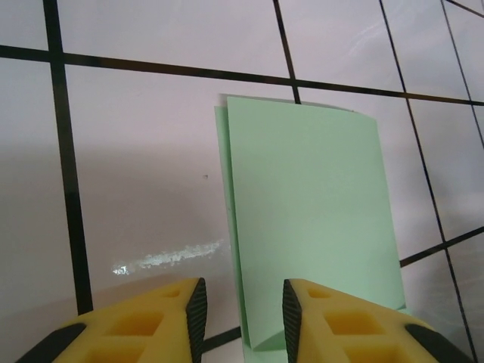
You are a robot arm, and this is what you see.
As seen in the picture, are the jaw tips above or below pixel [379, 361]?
above
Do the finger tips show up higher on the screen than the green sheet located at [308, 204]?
no
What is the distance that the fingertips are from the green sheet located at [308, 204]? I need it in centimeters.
5.6 cm
